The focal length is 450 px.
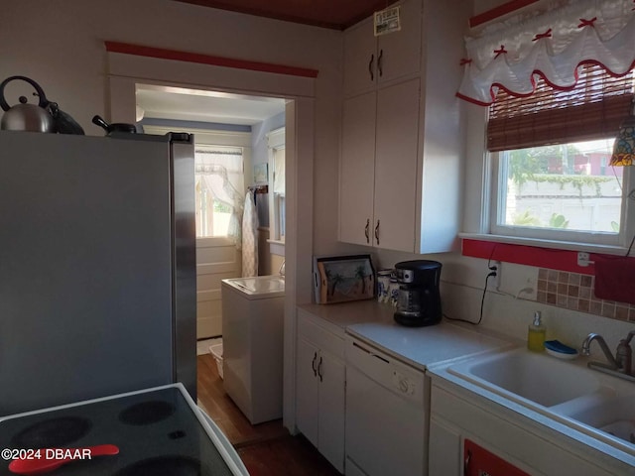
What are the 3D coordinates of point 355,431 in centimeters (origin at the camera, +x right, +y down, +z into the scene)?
(18, 90, 211)

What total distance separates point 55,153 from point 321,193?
1611 mm

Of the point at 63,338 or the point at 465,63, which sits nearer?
the point at 63,338

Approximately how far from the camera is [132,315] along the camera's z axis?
141 cm

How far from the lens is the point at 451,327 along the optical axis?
2129 millimetres

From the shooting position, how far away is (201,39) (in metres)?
2.28

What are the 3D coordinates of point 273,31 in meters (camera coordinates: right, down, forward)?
(-0.24, -1.12, 2.45)

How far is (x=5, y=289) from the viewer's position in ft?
4.09

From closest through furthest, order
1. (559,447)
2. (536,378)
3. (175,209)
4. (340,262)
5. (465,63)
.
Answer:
(559,447) < (175,209) < (536,378) < (465,63) < (340,262)

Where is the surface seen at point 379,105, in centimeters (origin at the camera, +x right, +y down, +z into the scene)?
(32, -68, 234)

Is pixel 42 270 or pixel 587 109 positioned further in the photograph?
pixel 587 109

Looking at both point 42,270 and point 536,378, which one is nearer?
point 42,270

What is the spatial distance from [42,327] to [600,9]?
2.07 meters

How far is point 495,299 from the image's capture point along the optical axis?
2074 millimetres

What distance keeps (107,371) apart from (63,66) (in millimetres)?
1398

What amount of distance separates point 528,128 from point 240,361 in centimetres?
221

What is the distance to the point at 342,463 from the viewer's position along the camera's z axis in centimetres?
223

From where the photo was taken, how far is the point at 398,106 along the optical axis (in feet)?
7.25

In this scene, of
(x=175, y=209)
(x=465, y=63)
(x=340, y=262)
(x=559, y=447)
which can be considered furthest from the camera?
(x=340, y=262)

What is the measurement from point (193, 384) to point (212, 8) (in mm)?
1817

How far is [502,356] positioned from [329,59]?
1.84 meters

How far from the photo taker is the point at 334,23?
2.55m

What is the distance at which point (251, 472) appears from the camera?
7.98ft
